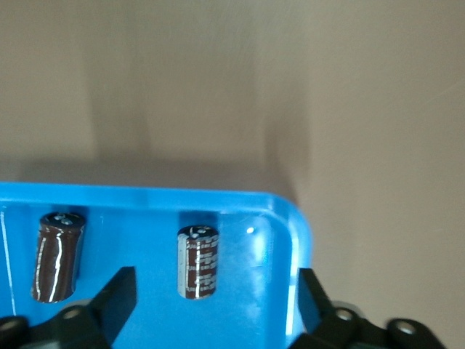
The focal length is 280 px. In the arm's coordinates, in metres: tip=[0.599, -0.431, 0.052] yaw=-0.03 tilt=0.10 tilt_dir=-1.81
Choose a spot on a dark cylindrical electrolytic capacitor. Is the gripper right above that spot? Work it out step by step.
Dark cylindrical electrolytic capacitor: at (60, 229)
Going straight down, the gripper lands at: (223, 244)
Offset right in the image ≈ -0.112 m
Offset up in the image ≈ 0.022 m
Image right, in the arm's axes = (cos(yaw), sin(yaw)) = (cos(-0.03), sin(-0.03)) = (1.000, -0.030)
Image up, in the arm's axes = (-sin(yaw), cos(yaw)) = (0.030, 1.000)
Move = offset right × image right + offset up × image up = -0.112 × (1.000, -0.030) + 0.022 × (0.030, 1.000) = (-0.111, 0.025) m
Target = tip + move = (0.599, -0.431) + (-0.111, 0.025) = (0.488, -0.406) m
Length of the move = √((-0.111)² + 0.025²) = 0.114 m
Lined up (within 0.02 m)? 0.114 ≥ 0.02, so no
